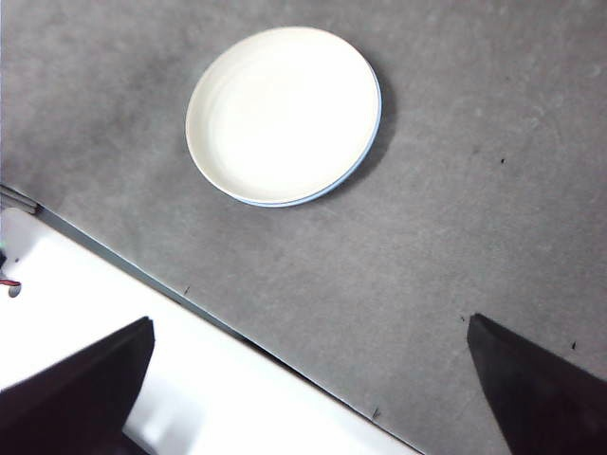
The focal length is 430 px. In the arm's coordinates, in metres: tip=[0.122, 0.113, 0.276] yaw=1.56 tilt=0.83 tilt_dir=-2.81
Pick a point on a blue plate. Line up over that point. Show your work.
Blue plate: at (365, 153)
Going straight down, the gripper lands at: (416, 379)
Gap right in the image ≈ -0.025 m
Gap up in the image ≈ 0.198 m
Image right, in the arm's axes = (cos(yaw), sin(yaw)) = (cos(1.56), sin(1.56)) = (0.011, 1.000)
Image up, in the arm's axes = (-sin(yaw), cos(yaw)) = (-1.000, 0.011)
Move = gap right · image right + gap up · image up = -0.025 · (0.011, 1.000) + 0.198 · (-1.000, 0.011) = (-0.198, -0.023) m
Goal = tip + move = (0.122, 0.113) + (-0.198, -0.023) = (-0.076, 0.090) m
Length of the move = √((-0.198)² + (-0.023)²) = 0.199 m
Lined up to begin with (within 0.02 m)? 0.199 ≥ 0.02, so no
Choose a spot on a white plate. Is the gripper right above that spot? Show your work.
White plate: at (282, 114)
Going straight down, the gripper lands at: (416, 379)
Gap right in the image ≈ -0.116 m
Gap up in the image ≈ 0.270 m
Image right, in the arm's axes = (cos(yaw), sin(yaw)) = (cos(1.56), sin(1.56)) = (0.011, 1.000)
Image up, in the arm's axes = (-sin(yaw), cos(yaw)) = (-1.000, 0.011)
Move = gap right · image right + gap up · image up = -0.116 · (0.011, 1.000) + 0.270 · (-1.000, 0.011) = (-0.271, -0.113) m
Goal = tip + move = (0.122, 0.113) + (-0.271, -0.113) = (-0.149, 0.000) m
Length of the move = √((-0.271)² + (-0.113)²) = 0.294 m
Lined up (within 0.02 m)? 0.294 ≥ 0.02, so no
